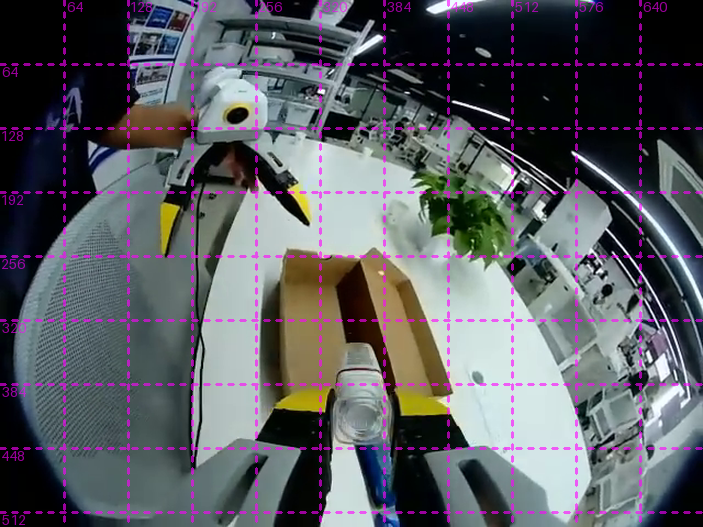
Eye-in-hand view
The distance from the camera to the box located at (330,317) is 45.5 cm.
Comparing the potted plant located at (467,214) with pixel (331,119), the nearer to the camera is the potted plant located at (467,214).
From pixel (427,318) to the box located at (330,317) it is 25.9 cm.
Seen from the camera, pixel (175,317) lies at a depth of 29.1 cm.
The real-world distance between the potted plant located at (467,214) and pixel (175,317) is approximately 74.7 cm.
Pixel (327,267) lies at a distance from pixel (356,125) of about 259.5 cm.
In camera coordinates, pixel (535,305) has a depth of 227.5 cm.
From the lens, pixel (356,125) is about 230.2 cm away.
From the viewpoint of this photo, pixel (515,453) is 35.9 cm away.
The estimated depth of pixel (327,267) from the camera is 47.1 cm.
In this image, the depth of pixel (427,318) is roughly 57.1 cm.
